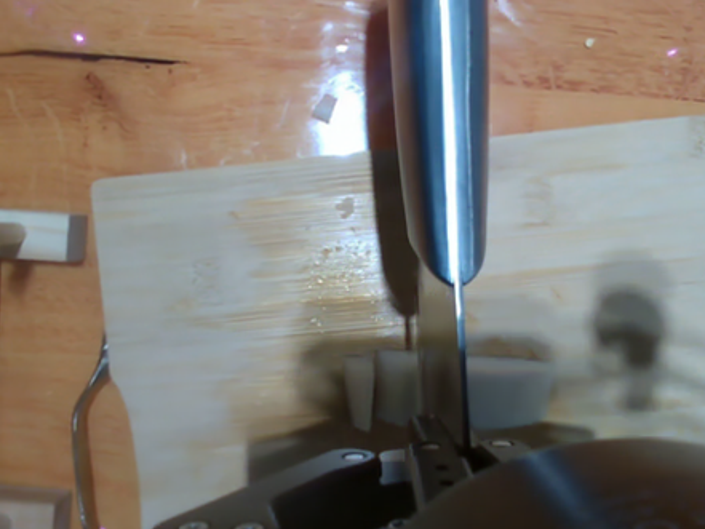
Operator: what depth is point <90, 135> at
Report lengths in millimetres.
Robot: Point <90, 135> lies at roughly 301 millimeters from the camera.
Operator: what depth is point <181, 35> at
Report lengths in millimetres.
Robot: Point <181, 35> lies at roughly 300 millimeters from the camera.
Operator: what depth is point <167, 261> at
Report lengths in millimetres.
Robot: Point <167, 261> lies at roughly 288 millimeters from the camera.
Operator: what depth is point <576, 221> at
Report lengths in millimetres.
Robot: Point <576, 221> lies at roughly 291 millimeters from the camera.
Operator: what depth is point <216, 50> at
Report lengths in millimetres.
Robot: Point <216, 50> lies at roughly 300 millimeters from the camera.
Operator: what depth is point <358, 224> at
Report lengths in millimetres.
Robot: Point <358, 224> lies at roughly 290 millimeters from the camera.
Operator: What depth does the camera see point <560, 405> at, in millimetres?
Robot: From the lens, point <560, 405> is about 292 millimeters away.
